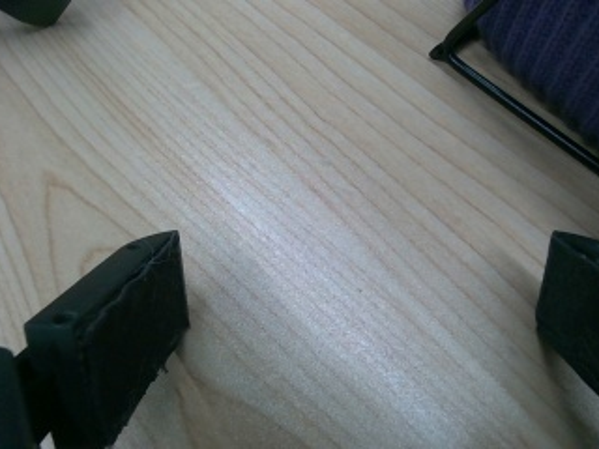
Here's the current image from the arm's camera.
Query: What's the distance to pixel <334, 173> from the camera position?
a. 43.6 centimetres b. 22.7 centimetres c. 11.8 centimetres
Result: c
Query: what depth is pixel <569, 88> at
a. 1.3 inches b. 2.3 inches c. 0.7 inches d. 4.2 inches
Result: d
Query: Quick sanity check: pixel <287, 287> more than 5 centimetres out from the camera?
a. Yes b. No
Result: a
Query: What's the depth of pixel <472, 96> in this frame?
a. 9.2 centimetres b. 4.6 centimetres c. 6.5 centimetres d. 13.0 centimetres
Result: d
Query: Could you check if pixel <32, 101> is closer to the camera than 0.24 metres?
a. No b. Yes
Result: b
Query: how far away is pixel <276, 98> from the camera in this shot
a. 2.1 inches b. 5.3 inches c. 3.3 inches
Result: b
